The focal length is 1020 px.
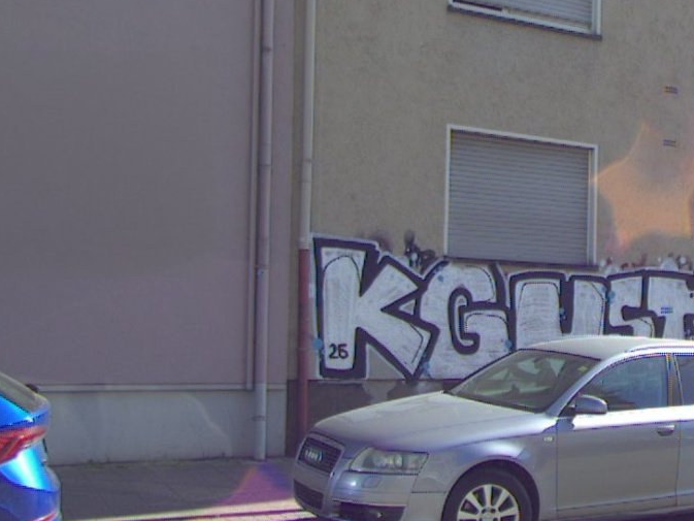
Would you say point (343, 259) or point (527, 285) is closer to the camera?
point (343, 259)

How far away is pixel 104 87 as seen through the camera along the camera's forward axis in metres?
10.3

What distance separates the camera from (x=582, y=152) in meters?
12.5

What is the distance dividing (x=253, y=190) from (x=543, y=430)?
4792 mm

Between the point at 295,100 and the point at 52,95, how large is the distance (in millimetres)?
2345

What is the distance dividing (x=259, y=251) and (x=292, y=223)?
533 millimetres

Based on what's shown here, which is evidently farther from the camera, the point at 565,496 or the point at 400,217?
the point at 400,217

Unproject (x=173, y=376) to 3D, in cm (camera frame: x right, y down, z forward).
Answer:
(-168, 111, 1040)

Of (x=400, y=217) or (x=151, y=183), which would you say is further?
(x=400, y=217)

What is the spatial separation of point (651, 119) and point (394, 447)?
7678 millimetres

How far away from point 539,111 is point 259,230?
150 inches

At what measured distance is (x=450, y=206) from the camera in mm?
11793

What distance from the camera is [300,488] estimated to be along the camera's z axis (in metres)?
7.07

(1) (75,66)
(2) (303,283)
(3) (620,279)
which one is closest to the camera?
(1) (75,66)

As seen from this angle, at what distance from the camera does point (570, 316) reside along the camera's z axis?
40.2 feet

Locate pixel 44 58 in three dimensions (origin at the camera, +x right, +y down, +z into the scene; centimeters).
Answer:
(-276, -179, 1014)

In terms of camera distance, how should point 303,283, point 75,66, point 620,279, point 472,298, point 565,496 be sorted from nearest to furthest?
point 565,496
point 75,66
point 303,283
point 472,298
point 620,279

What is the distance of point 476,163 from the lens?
11924mm

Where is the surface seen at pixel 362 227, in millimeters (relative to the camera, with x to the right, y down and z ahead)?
(191, -342, 11285)

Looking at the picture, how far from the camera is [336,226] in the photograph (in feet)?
36.7

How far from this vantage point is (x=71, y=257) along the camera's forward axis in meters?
10.1

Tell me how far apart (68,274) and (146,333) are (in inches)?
35.1

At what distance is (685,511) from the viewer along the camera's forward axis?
803 centimetres
